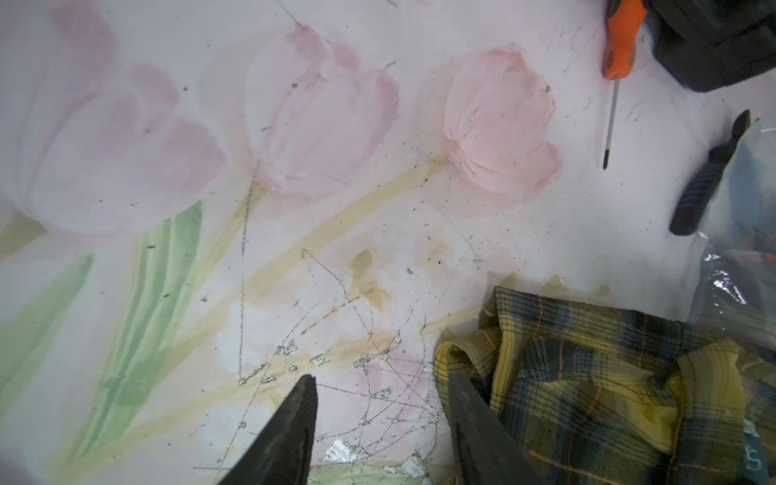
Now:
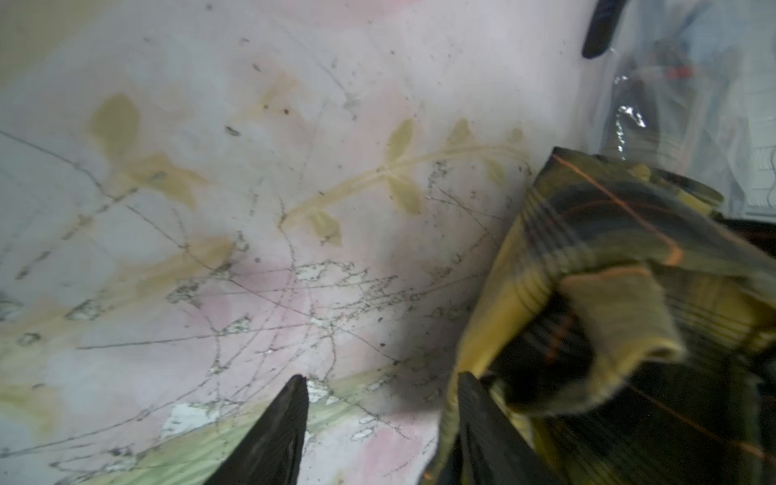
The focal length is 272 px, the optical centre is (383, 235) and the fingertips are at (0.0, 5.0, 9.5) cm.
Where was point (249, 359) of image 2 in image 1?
[382, 421]
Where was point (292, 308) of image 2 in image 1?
[416, 392]
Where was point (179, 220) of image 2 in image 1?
[372, 317]
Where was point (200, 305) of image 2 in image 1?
[367, 373]
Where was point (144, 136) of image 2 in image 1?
[370, 270]
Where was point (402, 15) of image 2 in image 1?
[517, 208]
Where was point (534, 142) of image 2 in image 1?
[621, 297]
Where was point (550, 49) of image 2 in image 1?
[636, 227]
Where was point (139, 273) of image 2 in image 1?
[346, 344]
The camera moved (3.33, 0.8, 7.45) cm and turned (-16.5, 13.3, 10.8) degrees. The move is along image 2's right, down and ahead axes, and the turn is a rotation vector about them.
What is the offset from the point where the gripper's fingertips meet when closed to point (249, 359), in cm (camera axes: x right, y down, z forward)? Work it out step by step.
Same point in image 1: (382, 421)
Lens distortion: small
With the camera's turn undone = (382, 421) rotated by (16.5, -13.3, -10.8) degrees = (346, 327)
Parallax in x = 346 − 249 = 97 px
Pixels from centre = 346 − 383 = -37 px
Depth = (focal length × move right − pixels from centre × move ahead) ÷ parallax = (272 × 3.33 − (-37) × 7.45) ÷ 97 = (905.76 − (-275.65)) ÷ 97 = 1181.41 ÷ 97 = 12.2 cm
Right of the camera ≈ -6.0 cm
Down from the camera ≈ 5.2 cm
From the fingertips = (right, down, depth) − fingertips = (-6.0, 5.2, 12.2) − (0.0, 5.0, 9.5) = (-6.0, 0.2, 2.7) cm
If I closed now, would that point be between the fingertips? no
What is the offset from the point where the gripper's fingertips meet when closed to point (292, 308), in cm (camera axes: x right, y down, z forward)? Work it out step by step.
Same point in image 1: (416, 392)
Lens distortion: small
With the camera's turn undone = (416, 392) rotated by (16.5, -13.3, -10.8) degrees = (371, 297)
Parallax in x = 371 − 292 = 79 px
Pixels from centre = 371 − 383 = -12 px
Depth = (focal length × move right − pixels from centre × move ahead) ÷ parallax = (272 × 3.33 − (-12) × 7.45) ÷ 79 = (905.76 − (-89.4)) ÷ 79 = 995.16 ÷ 79 = 12.6 cm
Right of the camera ≈ -4.2 cm
Down from the camera ≈ 3.1 cm
From the fingertips = (right, down, depth) − fingertips = (-4.2, 3.1, 12.6) − (0.0, 5.0, 9.5) = (-4.2, -1.9, 3.1) cm
If I closed now, would that point be between the fingertips? no
